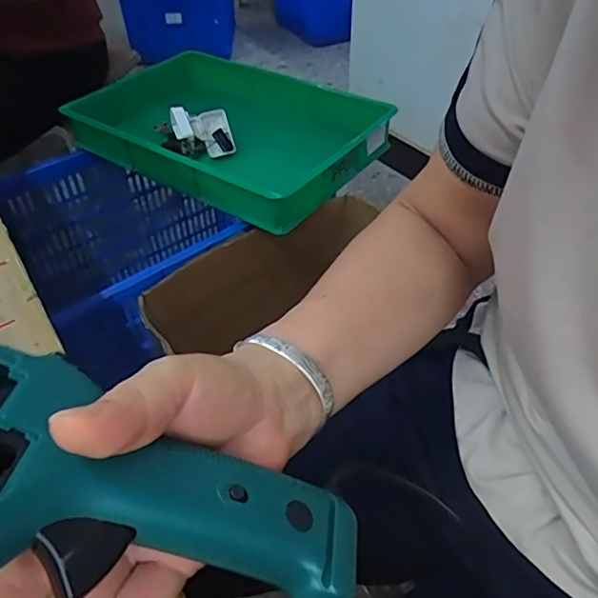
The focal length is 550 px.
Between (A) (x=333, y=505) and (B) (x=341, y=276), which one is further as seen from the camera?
(B) (x=341, y=276)

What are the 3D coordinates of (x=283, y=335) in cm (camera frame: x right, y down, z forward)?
(-0.8, 1.8, 27.9)

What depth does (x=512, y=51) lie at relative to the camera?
25.6cm

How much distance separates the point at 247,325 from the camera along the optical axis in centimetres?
107.1

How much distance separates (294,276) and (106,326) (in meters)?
0.371

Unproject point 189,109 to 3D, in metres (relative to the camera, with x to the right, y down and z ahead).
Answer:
(-0.239, -0.413, 1.203)

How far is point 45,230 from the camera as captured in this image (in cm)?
127.2

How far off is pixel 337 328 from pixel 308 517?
103mm

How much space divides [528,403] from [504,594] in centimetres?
13.6

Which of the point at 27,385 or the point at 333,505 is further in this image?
the point at 333,505

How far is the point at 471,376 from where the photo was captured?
381 millimetres

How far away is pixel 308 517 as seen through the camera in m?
0.211

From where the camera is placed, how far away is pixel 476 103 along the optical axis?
0.935ft

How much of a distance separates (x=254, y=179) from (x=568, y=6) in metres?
0.948

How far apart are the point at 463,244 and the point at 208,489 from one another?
22.3 centimetres

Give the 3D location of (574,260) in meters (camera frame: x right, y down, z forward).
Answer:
(0.115, -0.016, 0.230)

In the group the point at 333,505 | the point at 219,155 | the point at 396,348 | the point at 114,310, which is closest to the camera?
the point at 333,505

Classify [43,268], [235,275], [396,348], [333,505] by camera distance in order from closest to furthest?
[333,505], [396,348], [235,275], [43,268]

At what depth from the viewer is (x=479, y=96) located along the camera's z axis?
0.282 metres

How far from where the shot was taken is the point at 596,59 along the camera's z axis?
21.5 cm

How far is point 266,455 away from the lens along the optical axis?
9.26 inches

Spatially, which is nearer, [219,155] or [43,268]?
[219,155]

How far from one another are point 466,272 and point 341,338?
4.64 inches
